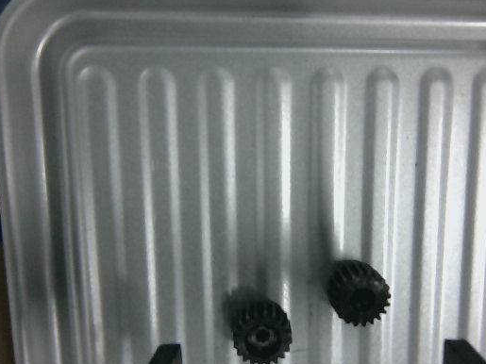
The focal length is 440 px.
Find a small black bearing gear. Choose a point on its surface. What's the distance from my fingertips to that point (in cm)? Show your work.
Where the fingertips would meet: at (309, 352), depth ≈ 16.0 cm
Small black bearing gear: at (358, 290), depth ≈ 15.8 cm
Forward = object depth - fingertip depth = 15.8 - 16.0 = -0.2 cm
Right of the fingertips ≈ 1.7 cm
Down from the fingertips ≈ -2.3 cm
Distance = √(forward² + right² + down²) = √((-0.2)² + 1.7² + (-2.3)²) = 2.9 cm
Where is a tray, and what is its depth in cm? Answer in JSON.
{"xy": [209, 138], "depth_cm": 15.6}
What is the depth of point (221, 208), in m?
0.160
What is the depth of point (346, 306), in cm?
15.8
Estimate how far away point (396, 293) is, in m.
0.171
